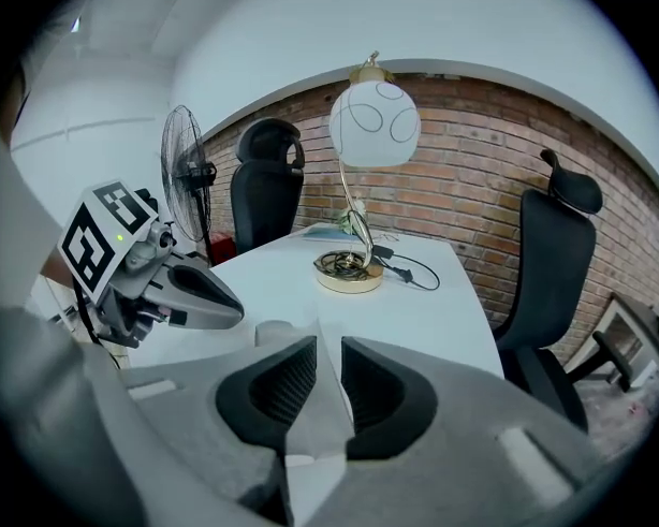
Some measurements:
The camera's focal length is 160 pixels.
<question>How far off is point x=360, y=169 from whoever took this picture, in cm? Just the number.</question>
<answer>66.5</answer>
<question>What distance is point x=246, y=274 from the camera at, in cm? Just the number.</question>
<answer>35.3</answer>
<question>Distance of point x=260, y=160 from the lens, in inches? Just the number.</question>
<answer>15.0</answer>
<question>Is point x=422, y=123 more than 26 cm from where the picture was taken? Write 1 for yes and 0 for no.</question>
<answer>1</answer>
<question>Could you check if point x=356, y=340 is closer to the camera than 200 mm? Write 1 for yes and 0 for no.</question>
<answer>1</answer>
